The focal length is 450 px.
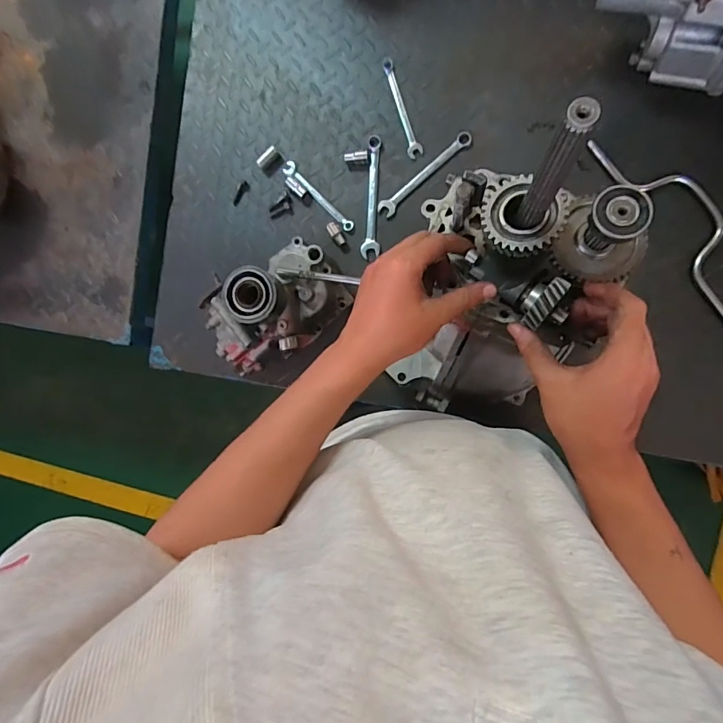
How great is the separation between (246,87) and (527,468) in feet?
2.476

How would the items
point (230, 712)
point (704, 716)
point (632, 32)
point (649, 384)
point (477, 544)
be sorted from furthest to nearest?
point (632, 32) > point (649, 384) > point (477, 544) > point (704, 716) > point (230, 712)

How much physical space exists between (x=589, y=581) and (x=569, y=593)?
14 mm

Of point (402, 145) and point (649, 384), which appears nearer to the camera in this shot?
point (649, 384)

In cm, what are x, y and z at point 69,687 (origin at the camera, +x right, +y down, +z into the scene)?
(-11.0, 12.3, 16.8)

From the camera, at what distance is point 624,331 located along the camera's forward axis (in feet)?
1.025

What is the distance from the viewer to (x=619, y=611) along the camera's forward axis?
214mm

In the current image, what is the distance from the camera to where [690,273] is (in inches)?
25.89

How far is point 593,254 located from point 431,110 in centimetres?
47.8

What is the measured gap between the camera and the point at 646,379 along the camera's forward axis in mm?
322

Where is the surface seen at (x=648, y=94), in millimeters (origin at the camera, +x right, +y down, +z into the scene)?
(415, -387, 646)

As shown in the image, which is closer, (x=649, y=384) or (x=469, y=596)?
(x=469, y=596)

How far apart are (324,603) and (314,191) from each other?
670mm

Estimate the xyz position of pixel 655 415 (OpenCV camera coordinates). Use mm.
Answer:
(449, 82, 682)

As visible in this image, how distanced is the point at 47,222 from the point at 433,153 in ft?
2.301

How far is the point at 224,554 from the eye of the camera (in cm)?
24.2

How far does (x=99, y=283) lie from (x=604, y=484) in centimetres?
83.6

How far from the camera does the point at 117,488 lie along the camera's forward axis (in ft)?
5.153

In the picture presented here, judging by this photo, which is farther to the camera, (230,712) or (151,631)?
(151,631)

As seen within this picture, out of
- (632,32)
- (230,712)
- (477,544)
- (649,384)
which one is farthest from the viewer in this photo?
(632,32)

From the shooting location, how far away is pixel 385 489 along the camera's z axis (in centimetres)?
30.0

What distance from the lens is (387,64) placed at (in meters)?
0.717

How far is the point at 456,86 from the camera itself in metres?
0.707
